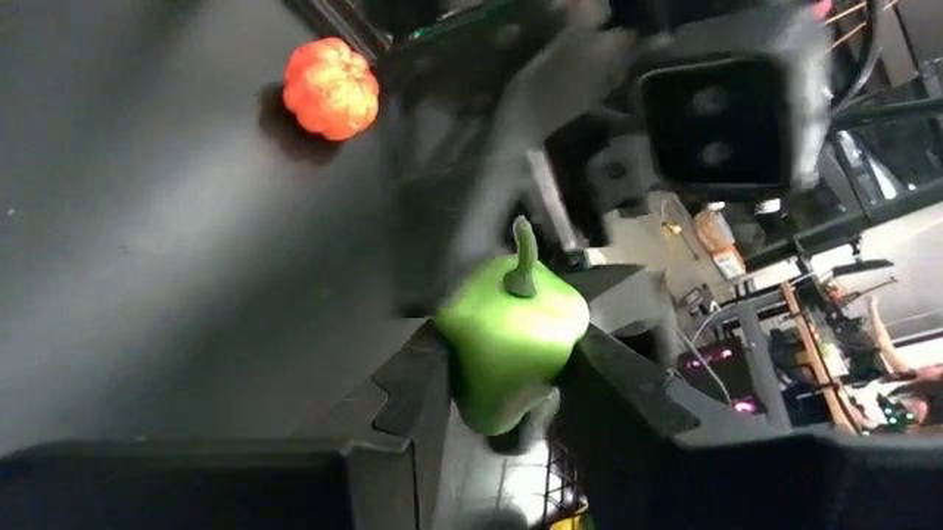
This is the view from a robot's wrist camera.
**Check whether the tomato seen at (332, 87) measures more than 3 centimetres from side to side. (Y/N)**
Y

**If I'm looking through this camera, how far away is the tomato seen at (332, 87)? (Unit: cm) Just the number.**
37.7

